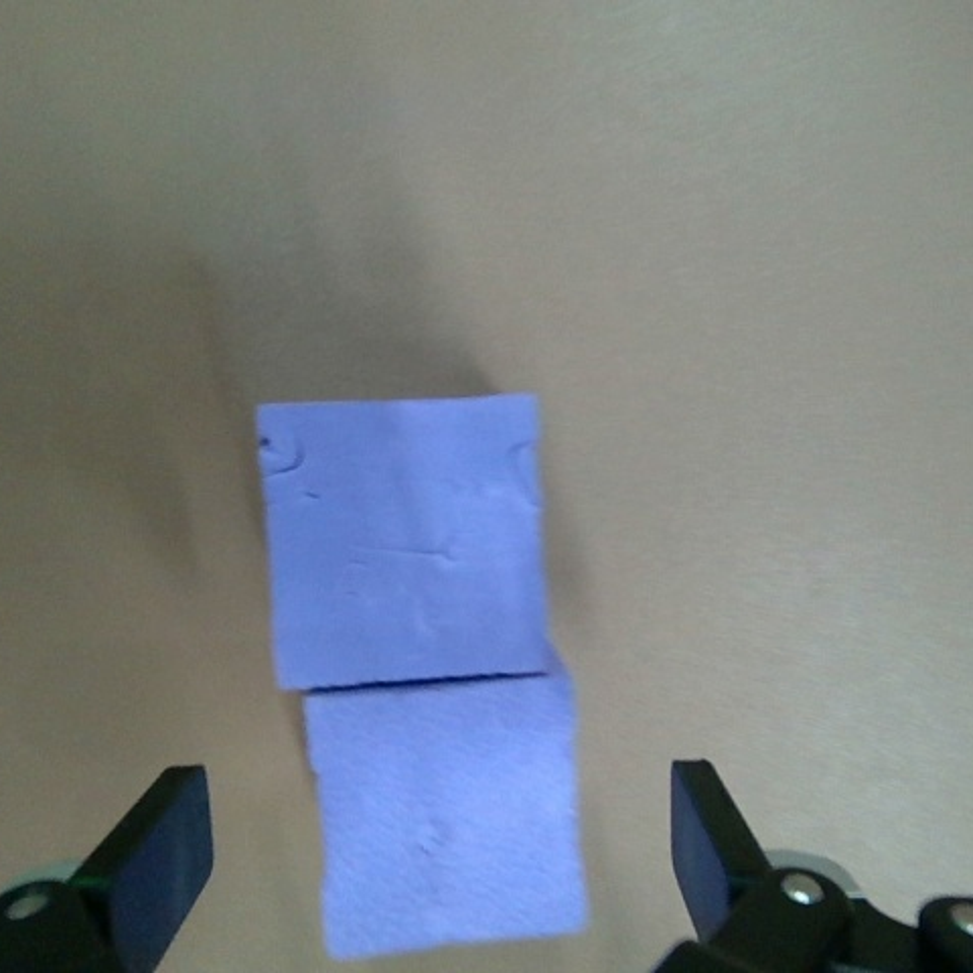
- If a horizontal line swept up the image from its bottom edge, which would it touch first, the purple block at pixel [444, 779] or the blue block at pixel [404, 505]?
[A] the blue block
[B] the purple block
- B
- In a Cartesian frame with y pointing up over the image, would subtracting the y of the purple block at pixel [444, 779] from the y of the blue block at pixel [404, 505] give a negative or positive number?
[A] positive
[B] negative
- A
